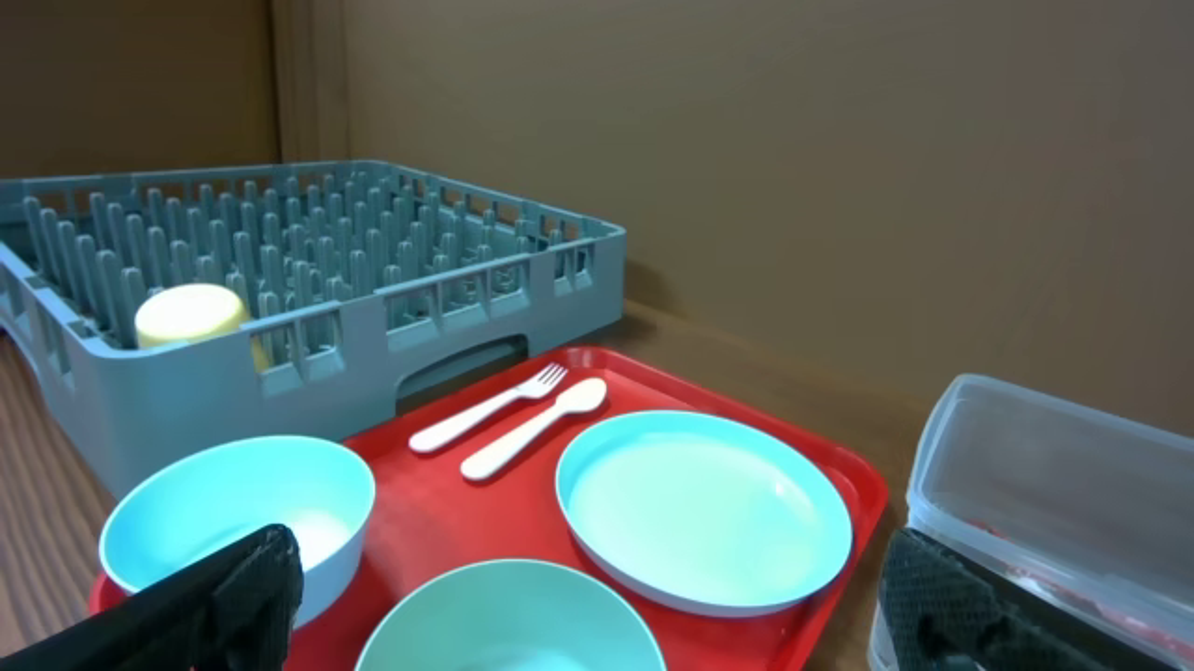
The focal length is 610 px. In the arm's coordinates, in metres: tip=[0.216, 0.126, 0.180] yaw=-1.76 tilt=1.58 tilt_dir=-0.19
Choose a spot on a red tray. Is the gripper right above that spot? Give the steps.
Red tray: pixel (450, 522)
Where the gripper would land: below the image
Offset right in the image ~ -0.067 m
Offset up in the image ~ 0.214 m
Image right, in the arm's axes = (cos(yaw), sin(yaw)) = (cos(-1.76), sin(-1.76)) = (-0.188, -0.982)
Image up, in the arm's axes = (-sin(yaw), cos(yaw)) = (0.982, -0.188)
Move = offset right * image right + offset up * image up = -0.067 * (-0.188, -0.982) + 0.214 * (0.982, -0.188) = (0.223, 0.026) m
New position = tip + move = (0.216, 0.126) + (0.223, 0.026) = (0.439, 0.152) m
Length of the move = sqrt(0.223**2 + 0.026**2) = 0.225 m
Lined up (within 0.02 m)? 0.225 >= 0.02, so no
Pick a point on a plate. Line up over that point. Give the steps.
Plate: pixel (706, 515)
Where the gripper would land: below the image
Offset right in the image ~ 0.090 m
Offset up in the image ~ 0.235 m
Image right, in the arm's axes = (cos(yaw), sin(yaw)) = (cos(-1.76), sin(-1.76)) = (-0.188, -0.982)
Image up, in the arm's axes = (-sin(yaw), cos(yaw)) = (0.982, -0.188)
Move = offset right * image right + offset up * image up = 0.090 * (-0.188, -0.982) + 0.235 * (0.982, -0.188) = (0.214, -0.133) m
New position = tip + move = (0.216, 0.126) + (0.214, -0.133) = (0.430, -0.007) m
Length of the move = sqrt(0.214**2 + (-0.133)**2) = 0.252 m
Lined up before moving (within 0.02 m)? 0.252 >= 0.02, so no
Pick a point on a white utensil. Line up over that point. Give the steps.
White utensil: pixel (583, 397)
Where the gripper would land: below the image
Offset right in the image ~ 0.008 m
Offset up in the image ~ 0.360 m
Image right, in the arm's axes = (cos(yaw), sin(yaw)) = (cos(-1.76), sin(-1.76)) = (-0.188, -0.982)
Image up, in the arm's axes = (-sin(yaw), cos(yaw)) = (0.982, -0.188)
Move = offset right * image right + offset up * image up = 0.008 * (-0.188, -0.982) + 0.360 * (0.982, -0.188) = (0.352, -0.076) m
New position = tip + move = (0.216, 0.126) + (0.352, -0.076) = (0.568, 0.050) m
Length of the move = sqrt(0.352**2 + (-0.076)**2) = 0.360 m
Lined up before moving (within 0.02 m)? 0.360 >= 0.02, so no
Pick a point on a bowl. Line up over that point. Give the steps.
Bowl: pixel (291, 481)
Where the gripper would land: below the image
Offset right in the image ~ -0.157 m
Offset up in the image ~ 0.207 m
Image right, in the arm's axes = (cos(yaw), sin(yaw)) = (cos(-1.76), sin(-1.76)) = (-0.188, -0.982)
Image up, in the arm's axes = (-sin(yaw), cos(yaw)) = (0.982, -0.188)
Move = offset right * image right + offset up * image up = -0.157 * (-0.188, -0.982) + 0.207 * (0.982, -0.188) = (0.233, 0.115) m
New position = tip + move = (0.216, 0.126) + (0.233, 0.115) = (0.449, 0.241) m
Length of the move = sqrt(0.233**2 + 0.115**2) = 0.260 m
Lined up before moving (within 0.02 m)? 0.260 >= 0.02, so no
